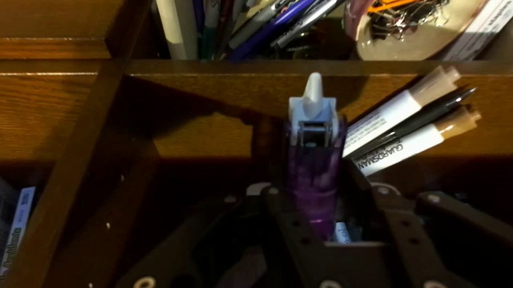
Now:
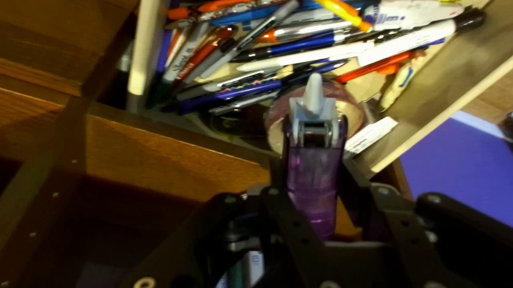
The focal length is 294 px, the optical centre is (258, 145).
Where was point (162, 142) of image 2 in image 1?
[222, 83]
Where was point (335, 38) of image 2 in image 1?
out of view
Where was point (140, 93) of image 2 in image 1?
[180, 39]
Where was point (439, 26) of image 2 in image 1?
out of view
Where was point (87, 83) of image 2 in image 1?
[114, 39]
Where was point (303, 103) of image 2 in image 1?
moved
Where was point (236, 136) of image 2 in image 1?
hidden
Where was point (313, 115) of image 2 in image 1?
moved
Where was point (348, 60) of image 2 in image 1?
out of view
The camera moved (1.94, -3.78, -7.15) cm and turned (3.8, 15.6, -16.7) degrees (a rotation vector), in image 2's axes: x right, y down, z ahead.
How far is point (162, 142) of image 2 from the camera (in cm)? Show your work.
In image 1: (222, 83)
Lens distortion: small
Corrected for the turn = (222, 83) rotated by (-3.8, -15.6, 16.7) degrees = (156, 80)
Shift in y = 80 - 142 = -62 px
Pixels from centre = 80 - 145 = -65 px
Depth = (focal length * move down - pixels from centre * move ahead) / shift = (294 * (-3.78) - (-65) * (-7.15)) / (-62) = (-1111.32 - 464.75) / (-62) = -1576.07 / (-62) = 25.4 cm
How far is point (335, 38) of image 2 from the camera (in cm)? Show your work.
In image 1: out of view, so can't triangulate
Estimated depth: about 28.7 cm
